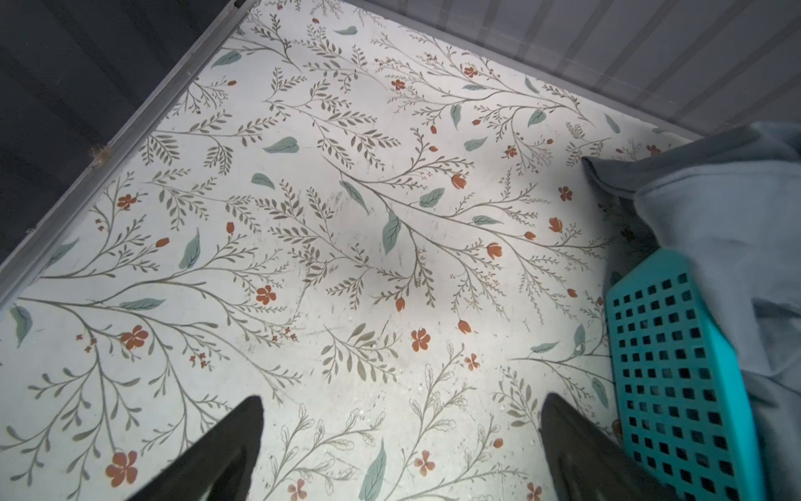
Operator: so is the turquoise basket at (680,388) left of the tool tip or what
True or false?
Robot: false
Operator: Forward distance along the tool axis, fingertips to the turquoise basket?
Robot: Around 5.6 cm forward.
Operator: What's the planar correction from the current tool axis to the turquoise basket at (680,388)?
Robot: Shift 17.4 cm right and 6.1 cm down.
